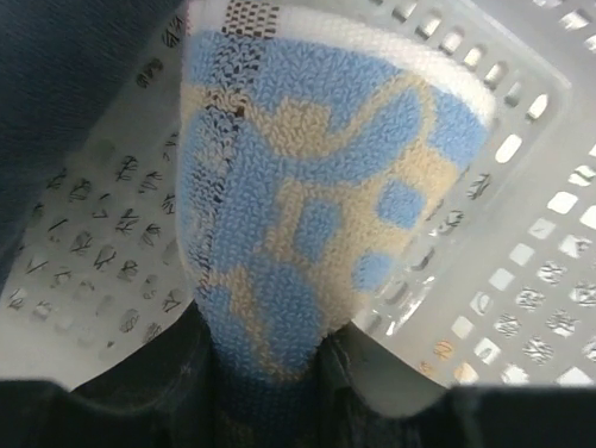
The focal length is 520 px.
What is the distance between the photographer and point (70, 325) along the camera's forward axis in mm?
192

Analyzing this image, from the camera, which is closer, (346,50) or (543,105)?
(346,50)

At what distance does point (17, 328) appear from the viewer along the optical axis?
191 mm

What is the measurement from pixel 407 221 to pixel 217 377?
0.161 feet

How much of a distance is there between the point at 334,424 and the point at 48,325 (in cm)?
15.2

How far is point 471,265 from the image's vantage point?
0.196 m

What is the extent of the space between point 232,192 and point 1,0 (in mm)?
66

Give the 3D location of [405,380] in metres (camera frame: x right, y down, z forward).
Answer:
(0.017, 0.025, 0.081)

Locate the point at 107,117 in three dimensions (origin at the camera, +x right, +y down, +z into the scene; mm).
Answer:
(-65, -36, 173)

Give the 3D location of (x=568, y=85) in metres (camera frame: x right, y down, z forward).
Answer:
(0.093, -0.048, 0.183)

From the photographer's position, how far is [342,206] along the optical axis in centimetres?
9.6

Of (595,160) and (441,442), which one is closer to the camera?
(441,442)

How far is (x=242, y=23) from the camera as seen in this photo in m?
0.088

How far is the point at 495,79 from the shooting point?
0.182 m

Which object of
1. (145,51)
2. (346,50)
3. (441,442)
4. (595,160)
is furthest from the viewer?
(595,160)

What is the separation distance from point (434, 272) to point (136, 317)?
0.114m

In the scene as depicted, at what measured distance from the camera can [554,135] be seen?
0.615 feet

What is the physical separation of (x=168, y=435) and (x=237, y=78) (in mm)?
58

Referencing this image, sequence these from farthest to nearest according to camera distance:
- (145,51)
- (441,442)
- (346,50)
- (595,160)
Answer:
1. (595,160)
2. (145,51)
3. (346,50)
4. (441,442)

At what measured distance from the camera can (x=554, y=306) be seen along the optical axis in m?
0.202

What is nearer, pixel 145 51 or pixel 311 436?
pixel 311 436

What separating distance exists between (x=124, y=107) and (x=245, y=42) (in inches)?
3.88

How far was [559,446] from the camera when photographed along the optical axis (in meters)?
0.032
